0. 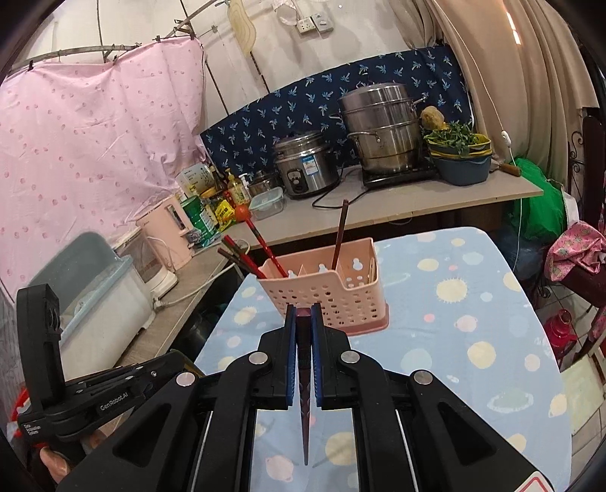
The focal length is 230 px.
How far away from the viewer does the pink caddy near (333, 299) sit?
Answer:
Approximately 13.8 inches.
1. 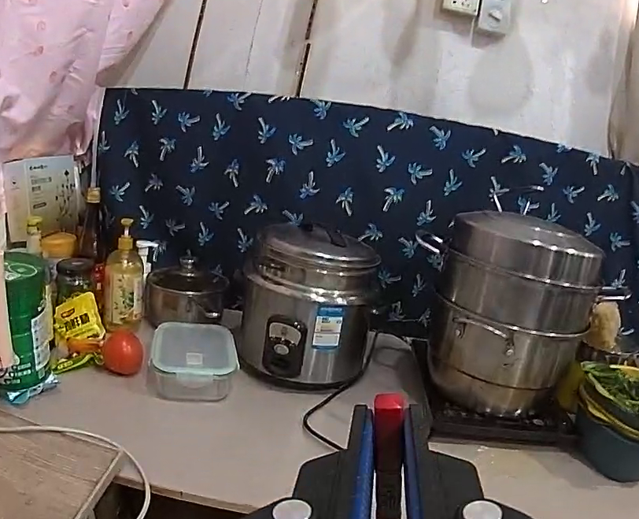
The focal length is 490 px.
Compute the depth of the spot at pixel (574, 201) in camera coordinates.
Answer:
Approximately 40.2 inches.
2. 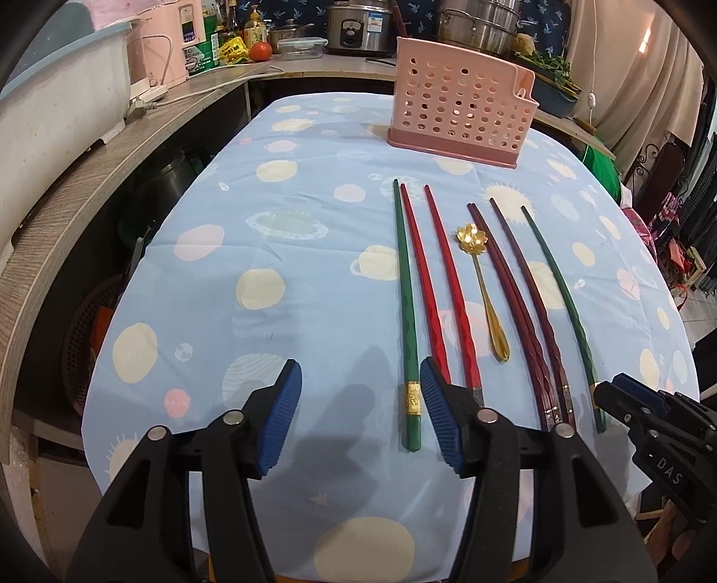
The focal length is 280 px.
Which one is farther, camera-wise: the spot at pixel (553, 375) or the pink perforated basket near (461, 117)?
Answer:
The pink perforated basket near (461, 117).
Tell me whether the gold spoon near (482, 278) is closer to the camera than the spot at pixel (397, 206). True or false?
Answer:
True.
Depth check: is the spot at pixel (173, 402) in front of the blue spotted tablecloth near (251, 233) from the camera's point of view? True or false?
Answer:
True.
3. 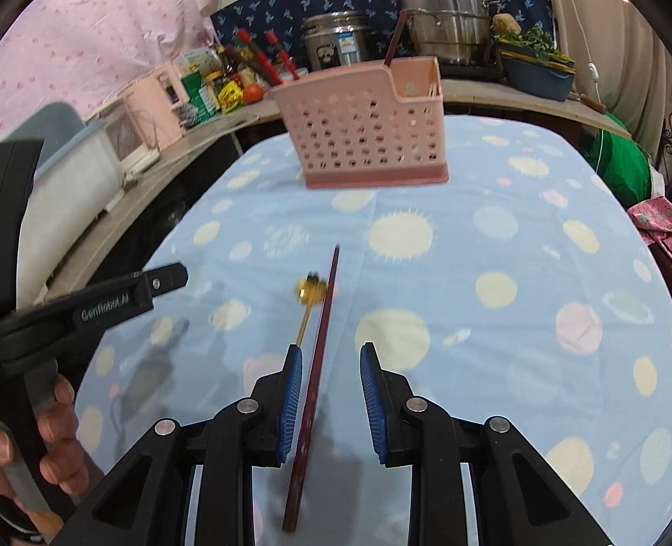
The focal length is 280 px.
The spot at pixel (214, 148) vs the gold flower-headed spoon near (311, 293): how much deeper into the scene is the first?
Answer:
Approximately 16.0 inches.
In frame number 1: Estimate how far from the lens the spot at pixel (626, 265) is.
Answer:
Approximately 38.2 inches.
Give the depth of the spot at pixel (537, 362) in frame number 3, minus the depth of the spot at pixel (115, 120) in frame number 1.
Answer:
-36.3 inches.
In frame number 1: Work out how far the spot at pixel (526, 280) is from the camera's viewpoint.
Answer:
Approximately 27.4 inches.
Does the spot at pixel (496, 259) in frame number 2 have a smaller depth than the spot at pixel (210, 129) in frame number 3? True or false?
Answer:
True.
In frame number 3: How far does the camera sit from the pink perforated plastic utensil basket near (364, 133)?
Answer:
Approximately 10.9 inches.
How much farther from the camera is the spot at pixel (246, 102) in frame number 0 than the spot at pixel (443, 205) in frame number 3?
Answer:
33.2 inches.
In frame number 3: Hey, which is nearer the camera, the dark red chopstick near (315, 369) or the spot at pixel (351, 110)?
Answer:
The dark red chopstick near (315, 369).
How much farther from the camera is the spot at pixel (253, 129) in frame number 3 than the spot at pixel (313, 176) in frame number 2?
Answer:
20.2 inches.
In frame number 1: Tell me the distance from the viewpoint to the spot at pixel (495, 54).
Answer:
Approximately 42.3 inches.
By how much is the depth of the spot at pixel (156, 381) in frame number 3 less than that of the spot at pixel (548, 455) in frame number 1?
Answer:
20.4 inches.
